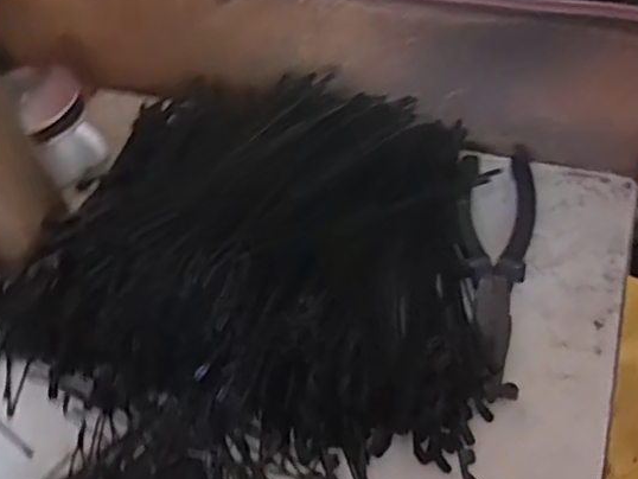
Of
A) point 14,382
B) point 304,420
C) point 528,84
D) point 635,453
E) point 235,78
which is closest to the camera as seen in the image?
point 304,420

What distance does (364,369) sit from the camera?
1.303 ft

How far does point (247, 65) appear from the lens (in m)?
0.527

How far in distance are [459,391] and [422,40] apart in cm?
23.7

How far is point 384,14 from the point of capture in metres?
0.484

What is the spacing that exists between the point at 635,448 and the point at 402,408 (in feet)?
1.117

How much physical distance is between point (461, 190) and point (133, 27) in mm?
269

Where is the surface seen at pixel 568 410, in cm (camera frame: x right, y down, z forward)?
(13.7, 9.4, 38.8)

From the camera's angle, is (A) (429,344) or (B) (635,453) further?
(B) (635,453)

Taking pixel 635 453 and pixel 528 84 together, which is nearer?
pixel 528 84

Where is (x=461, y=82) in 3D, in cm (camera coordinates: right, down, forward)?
(9.8, -10.7, 49.9)

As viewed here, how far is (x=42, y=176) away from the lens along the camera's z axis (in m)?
0.459

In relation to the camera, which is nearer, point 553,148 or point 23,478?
point 23,478

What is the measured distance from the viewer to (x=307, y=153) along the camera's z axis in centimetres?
48.2

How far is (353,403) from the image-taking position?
1.278 feet

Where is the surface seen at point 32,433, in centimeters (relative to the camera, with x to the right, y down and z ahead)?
(-16.8, 11.4, 41.6)

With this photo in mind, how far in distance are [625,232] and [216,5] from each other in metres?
0.311

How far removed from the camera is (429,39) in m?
0.486

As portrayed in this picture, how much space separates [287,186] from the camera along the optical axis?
0.461 metres

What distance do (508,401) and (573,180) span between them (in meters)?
0.181

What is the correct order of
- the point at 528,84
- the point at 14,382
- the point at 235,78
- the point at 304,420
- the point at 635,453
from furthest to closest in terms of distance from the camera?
the point at 635,453, the point at 235,78, the point at 528,84, the point at 14,382, the point at 304,420

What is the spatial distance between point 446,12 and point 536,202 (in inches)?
5.37

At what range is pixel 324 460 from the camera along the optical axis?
38.4cm
